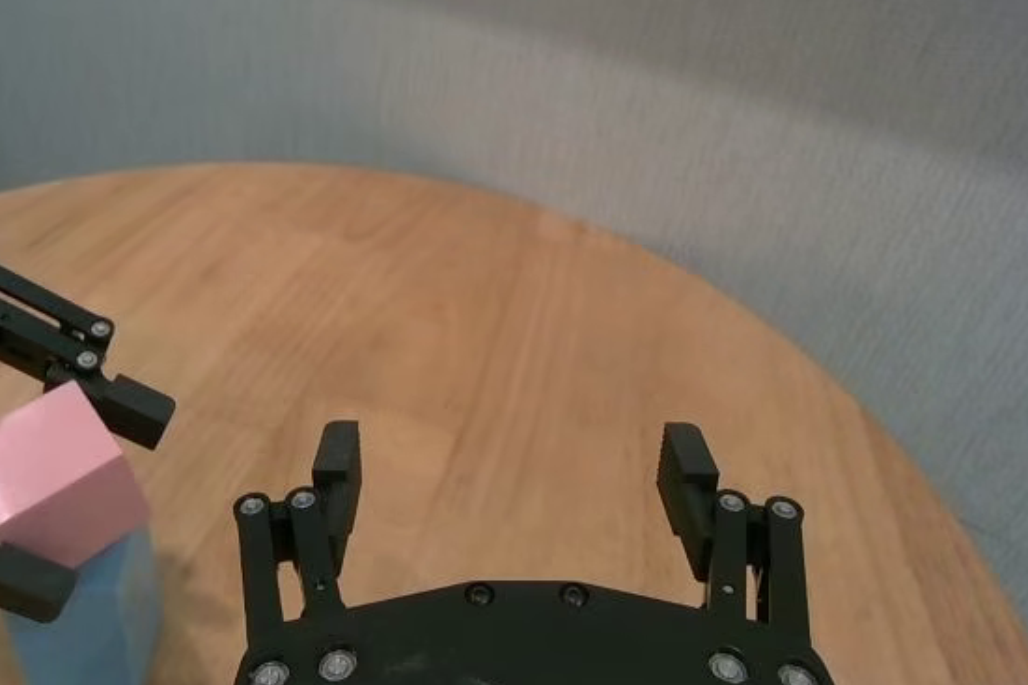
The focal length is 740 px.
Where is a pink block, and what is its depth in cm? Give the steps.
Pixel: (55, 486)
Endpoints: (15, 412), (91, 555)
Apparent size = sqrt((91 - 15)**2 + (555 - 412)**2) = 162 px
Real size ~ 4.0 cm
Depth = focal length * real size / apparent size = 740 * 4.0 / 162 = 18.3 cm
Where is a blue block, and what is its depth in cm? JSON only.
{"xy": [96, 650], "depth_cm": 20.3}
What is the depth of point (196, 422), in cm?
32.0
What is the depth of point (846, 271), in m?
0.45
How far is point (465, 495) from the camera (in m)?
0.30
